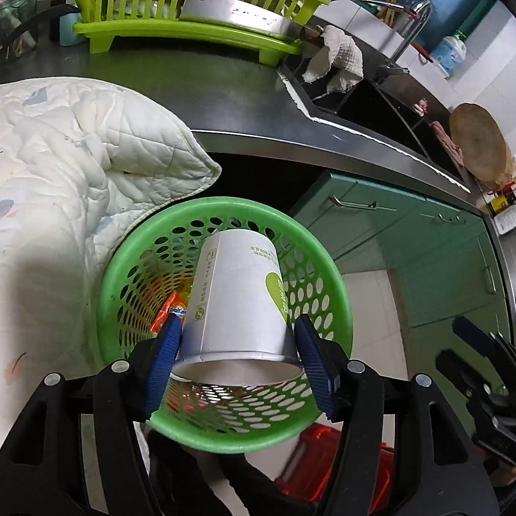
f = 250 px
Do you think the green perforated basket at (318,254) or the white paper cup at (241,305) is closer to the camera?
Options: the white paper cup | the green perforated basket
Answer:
the white paper cup
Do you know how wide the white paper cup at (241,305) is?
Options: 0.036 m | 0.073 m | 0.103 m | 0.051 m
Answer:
0.051 m
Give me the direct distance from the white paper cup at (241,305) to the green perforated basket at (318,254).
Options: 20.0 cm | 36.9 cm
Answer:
20.0 cm
